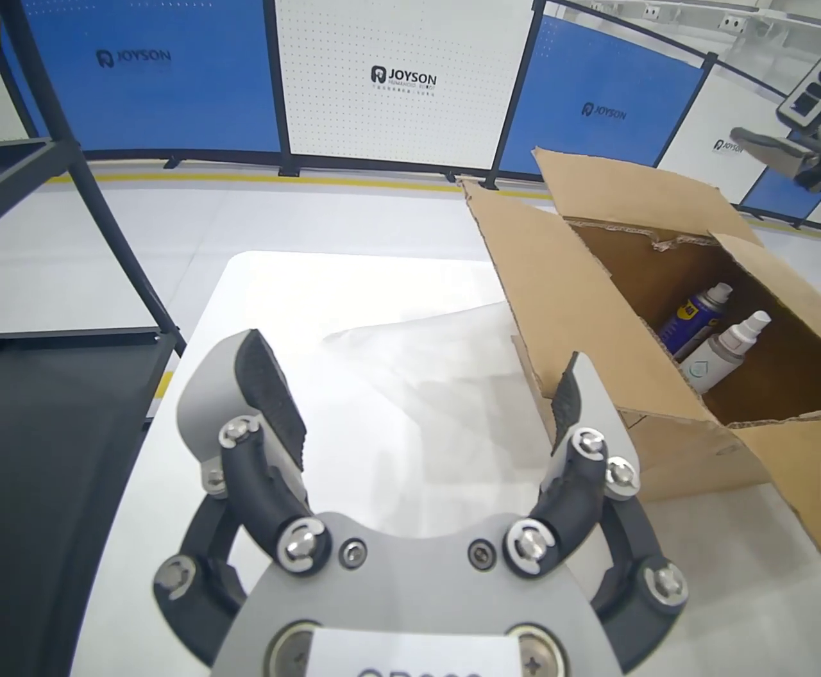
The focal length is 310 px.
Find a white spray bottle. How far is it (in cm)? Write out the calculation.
Position in the image: (725, 353)
Edges: (715, 333), (741, 364)
Apparent span = sqrt((741 - 715)^2 + (364 - 333)^2) = 40 px
Real span ≈ 4.0 cm
Depth = focal length * real span / apparent span = 310 * 4.0 / 40 = 31.0 cm
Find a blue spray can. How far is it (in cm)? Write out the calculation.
Position in the image: (696, 315)
Edges: (685, 303), (707, 327)
Apparent span = sqrt((707 - 685)^2 + (327 - 303)^2) = 33 px
Real span ≈ 3.9 cm
Depth = focal length * real span / apparent span = 310 * 3.9 / 33 = 36.6 cm
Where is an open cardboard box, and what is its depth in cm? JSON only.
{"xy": [545, 256], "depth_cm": 21.8}
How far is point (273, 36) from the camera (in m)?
1.621
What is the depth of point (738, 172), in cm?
264.0
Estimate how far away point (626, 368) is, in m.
0.155
